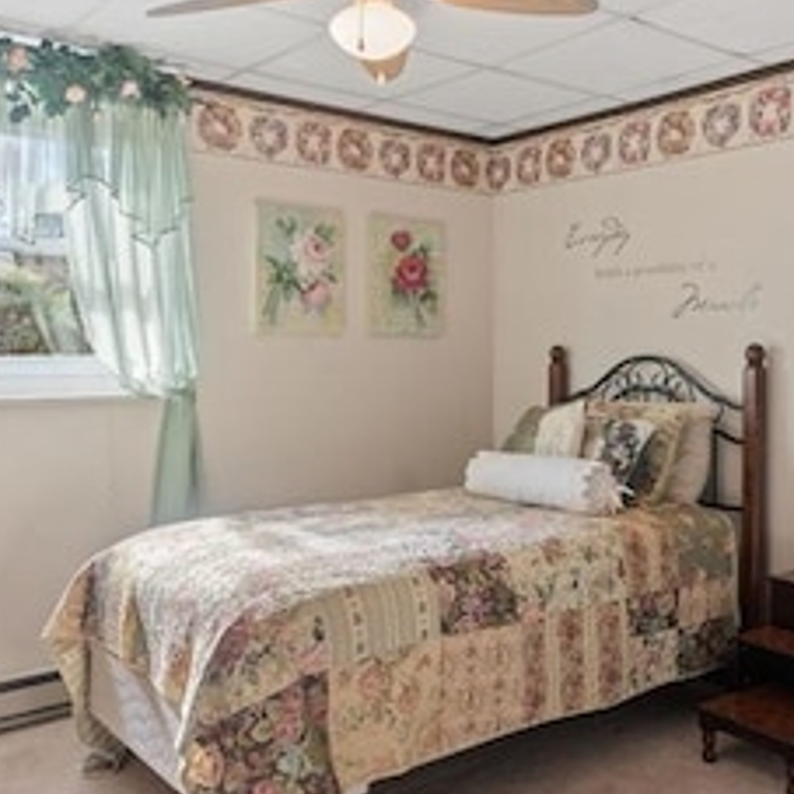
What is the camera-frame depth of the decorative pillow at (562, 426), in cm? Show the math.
Edge pixels: (535, 429), (586, 429)
Actual span across the line of sight ≈ 21.1 cm
Span in the image = 586 − 535 = 51 px
Focal length ≈ 940 px
Depth = focal length × actual span / span in the image = 940 × 21.1 / 51 = 388.9 cm
